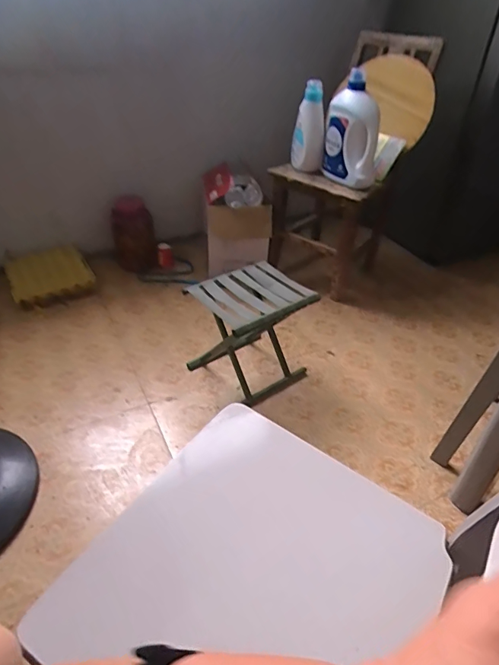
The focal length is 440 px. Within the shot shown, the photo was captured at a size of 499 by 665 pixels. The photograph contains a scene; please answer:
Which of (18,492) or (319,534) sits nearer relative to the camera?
(319,534)

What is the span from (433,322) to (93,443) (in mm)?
1233

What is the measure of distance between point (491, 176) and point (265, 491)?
5.339 ft

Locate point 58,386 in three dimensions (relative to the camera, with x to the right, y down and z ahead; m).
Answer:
(-0.575, 0.164, 1.324)

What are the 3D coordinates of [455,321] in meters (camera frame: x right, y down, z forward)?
(0.775, -0.042, 1.652)

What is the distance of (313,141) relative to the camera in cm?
144.6

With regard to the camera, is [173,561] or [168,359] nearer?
[173,561]

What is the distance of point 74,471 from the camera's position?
109.1 cm

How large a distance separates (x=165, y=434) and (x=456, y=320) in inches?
45.72

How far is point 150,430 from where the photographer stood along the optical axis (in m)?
1.21

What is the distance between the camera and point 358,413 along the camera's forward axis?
126.1cm

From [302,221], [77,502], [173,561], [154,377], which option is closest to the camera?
[173,561]

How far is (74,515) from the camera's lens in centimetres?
99.6

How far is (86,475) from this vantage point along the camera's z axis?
3.554 feet

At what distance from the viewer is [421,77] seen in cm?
138.2

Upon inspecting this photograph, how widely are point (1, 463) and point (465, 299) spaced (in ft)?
5.68

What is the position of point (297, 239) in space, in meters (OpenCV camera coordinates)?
(0.192, -0.377, 1.774)

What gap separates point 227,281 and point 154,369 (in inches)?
15.08

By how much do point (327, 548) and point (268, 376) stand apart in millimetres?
707

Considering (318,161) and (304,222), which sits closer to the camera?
(318,161)

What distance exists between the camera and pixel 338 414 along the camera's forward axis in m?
1.26

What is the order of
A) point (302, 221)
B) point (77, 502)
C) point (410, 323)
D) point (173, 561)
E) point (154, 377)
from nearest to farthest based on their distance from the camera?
point (173, 561), point (77, 502), point (154, 377), point (410, 323), point (302, 221)

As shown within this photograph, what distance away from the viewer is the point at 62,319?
1681 mm
